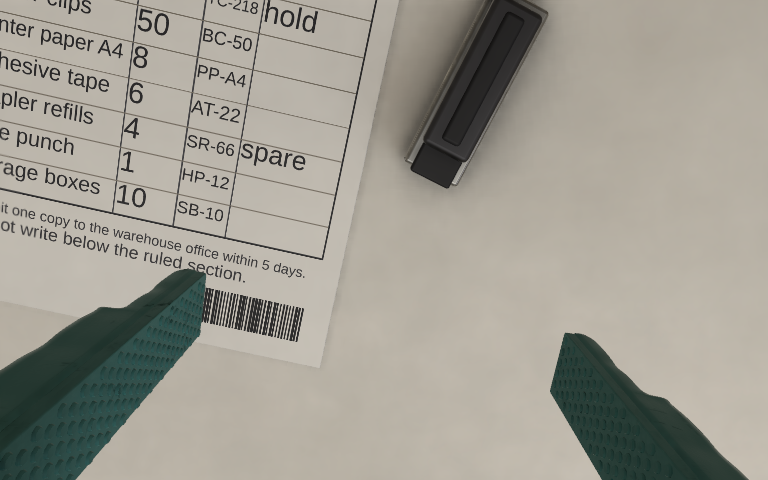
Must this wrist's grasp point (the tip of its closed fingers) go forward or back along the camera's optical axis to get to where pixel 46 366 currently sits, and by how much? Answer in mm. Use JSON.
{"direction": "back", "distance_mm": 86}

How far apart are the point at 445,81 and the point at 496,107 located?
0.04 metres

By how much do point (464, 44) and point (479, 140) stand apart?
6.4 centimetres

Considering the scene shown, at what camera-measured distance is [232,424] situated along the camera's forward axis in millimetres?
459

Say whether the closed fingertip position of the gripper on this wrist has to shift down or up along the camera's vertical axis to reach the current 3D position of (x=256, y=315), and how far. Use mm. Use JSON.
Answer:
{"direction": "down", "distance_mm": 24}

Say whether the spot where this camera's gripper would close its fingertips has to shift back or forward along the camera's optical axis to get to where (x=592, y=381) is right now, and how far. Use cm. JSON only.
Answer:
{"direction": "back", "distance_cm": 3.2}

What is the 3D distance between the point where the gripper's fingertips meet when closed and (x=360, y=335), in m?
0.24

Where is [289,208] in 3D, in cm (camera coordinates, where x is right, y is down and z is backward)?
(-6.9, -2.3, -41.8)

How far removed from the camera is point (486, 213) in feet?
1.38

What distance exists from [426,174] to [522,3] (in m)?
0.13

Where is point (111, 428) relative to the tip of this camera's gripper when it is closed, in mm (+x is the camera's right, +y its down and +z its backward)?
(-66, 12, 67)

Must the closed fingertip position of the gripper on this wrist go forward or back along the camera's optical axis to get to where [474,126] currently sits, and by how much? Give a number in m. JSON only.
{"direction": "forward", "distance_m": 0.169}

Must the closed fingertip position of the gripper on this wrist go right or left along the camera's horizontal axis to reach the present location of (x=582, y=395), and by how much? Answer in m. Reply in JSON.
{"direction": "right", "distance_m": 0.063}

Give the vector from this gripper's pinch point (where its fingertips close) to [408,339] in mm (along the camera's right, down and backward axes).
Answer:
(20, 44, -236)

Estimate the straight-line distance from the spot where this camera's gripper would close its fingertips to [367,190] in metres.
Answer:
0.22

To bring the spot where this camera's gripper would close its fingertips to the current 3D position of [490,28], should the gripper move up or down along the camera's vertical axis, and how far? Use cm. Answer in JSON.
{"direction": "up", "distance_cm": 16.8}

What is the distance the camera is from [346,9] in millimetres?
387

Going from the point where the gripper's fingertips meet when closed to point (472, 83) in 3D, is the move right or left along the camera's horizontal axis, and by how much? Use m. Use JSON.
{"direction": "right", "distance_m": 0.058}

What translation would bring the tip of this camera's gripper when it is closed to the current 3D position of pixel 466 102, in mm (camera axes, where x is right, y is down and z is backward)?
(54, -123, -163)

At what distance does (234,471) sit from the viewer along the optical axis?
0.47 m
